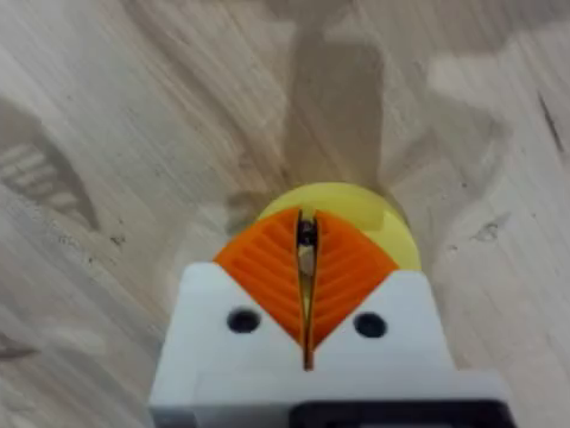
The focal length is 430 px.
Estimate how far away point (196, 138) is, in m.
0.203
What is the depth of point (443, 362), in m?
0.117
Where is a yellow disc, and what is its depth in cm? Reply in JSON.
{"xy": [391, 226], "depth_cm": 20.0}
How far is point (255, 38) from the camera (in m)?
0.184
